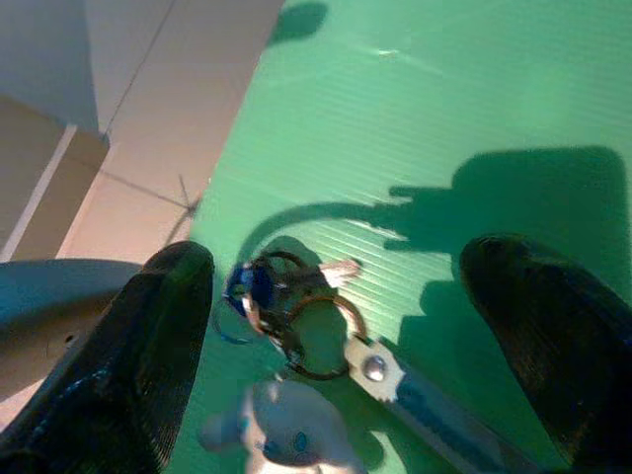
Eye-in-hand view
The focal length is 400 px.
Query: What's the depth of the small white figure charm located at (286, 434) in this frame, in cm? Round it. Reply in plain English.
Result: The camera is separated from the small white figure charm located at (286, 434) by 9 centimeters.
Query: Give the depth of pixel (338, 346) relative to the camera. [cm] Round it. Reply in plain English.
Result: The estimated depth of pixel (338, 346) from the camera is 12 centimeters.
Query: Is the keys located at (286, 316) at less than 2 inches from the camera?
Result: no
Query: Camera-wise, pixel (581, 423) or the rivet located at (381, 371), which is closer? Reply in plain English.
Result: Between pixel (581, 423) and the rivet located at (381, 371), the one closer to the camera is pixel (581, 423).
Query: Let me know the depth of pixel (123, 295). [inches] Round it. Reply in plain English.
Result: Pixel (123, 295) sits 3 inches from the camera.
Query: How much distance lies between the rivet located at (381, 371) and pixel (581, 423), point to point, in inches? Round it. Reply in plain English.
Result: The estimated distance from pixel (581, 423) to the rivet located at (381, 371) is 2 inches.
